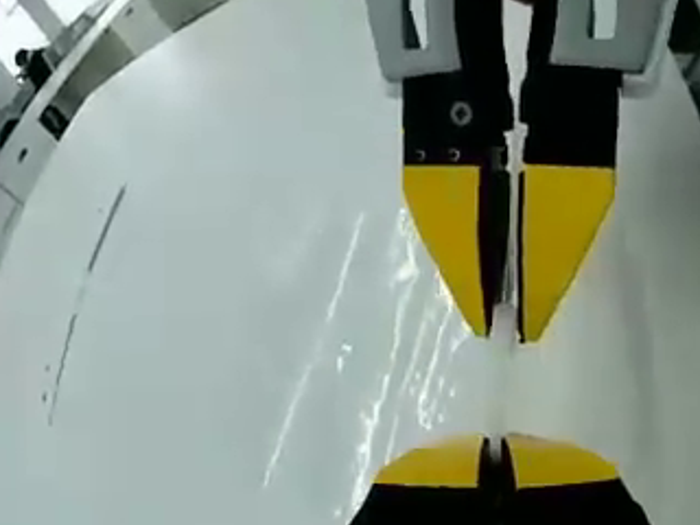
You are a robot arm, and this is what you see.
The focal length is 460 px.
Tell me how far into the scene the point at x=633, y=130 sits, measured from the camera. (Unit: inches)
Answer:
The depth of the point at x=633, y=130 is 8.3 inches.
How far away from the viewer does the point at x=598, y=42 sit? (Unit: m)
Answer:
From the lens, the point at x=598, y=42 is about 0.086 meters away.
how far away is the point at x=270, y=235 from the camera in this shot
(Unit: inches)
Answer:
From the viewpoint of this photo, the point at x=270, y=235 is 12.9 inches away.
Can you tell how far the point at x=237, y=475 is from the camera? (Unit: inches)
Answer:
The depth of the point at x=237, y=475 is 9.7 inches.
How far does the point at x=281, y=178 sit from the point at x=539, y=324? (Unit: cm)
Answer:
The straight-line distance between the point at x=539, y=324 and the point at x=281, y=178 is 27.1 centimeters.
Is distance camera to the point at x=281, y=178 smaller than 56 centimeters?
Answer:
yes
